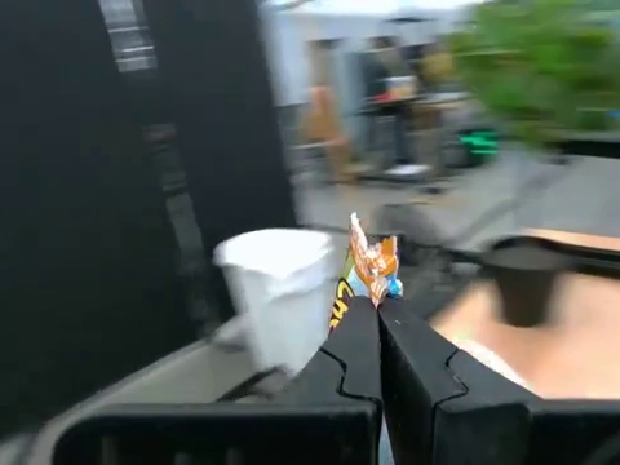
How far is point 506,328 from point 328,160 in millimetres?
4452

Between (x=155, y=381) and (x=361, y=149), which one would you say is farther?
(x=361, y=149)

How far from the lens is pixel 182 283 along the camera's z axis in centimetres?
212.6

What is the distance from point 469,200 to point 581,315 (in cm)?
353.2

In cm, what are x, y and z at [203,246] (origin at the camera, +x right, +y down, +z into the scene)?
(-53.6, 7.0, 214.9)

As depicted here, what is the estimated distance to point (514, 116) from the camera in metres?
0.465

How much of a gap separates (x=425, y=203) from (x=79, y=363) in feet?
10.429

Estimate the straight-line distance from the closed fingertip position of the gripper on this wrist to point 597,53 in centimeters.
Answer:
48.2

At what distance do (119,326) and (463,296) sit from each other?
1769 millimetres

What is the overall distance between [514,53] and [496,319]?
1.172ft

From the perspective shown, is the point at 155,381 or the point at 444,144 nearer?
the point at 155,381

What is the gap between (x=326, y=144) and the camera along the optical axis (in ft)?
15.902

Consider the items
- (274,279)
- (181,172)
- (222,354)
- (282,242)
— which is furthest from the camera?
(222,354)

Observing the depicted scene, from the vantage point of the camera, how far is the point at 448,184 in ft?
14.982

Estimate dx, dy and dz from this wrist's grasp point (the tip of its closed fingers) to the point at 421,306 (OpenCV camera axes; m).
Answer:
(0.155, 0.093, 0.520)

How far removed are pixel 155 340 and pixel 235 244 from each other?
70.1cm

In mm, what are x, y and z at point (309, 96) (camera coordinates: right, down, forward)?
(-1, -1502, 4637)

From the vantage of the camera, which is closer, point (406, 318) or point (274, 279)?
point (406, 318)

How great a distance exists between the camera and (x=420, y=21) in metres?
4.310

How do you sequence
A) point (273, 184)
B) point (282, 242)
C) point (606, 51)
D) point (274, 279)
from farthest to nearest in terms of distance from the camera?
1. point (273, 184)
2. point (282, 242)
3. point (274, 279)
4. point (606, 51)

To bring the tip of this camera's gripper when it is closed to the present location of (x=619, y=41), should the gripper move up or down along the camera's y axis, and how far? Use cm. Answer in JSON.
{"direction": "up", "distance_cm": 22.3}

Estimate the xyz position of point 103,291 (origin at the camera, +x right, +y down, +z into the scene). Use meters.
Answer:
(-0.918, 0.264, 1.907)

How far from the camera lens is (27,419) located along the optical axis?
1.826 metres

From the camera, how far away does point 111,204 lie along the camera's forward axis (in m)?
1.836

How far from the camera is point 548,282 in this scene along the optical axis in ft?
1.700

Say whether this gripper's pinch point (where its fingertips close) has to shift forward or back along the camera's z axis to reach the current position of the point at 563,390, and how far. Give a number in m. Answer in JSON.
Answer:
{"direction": "forward", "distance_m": 0.333}

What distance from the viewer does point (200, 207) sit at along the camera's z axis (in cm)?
209.6
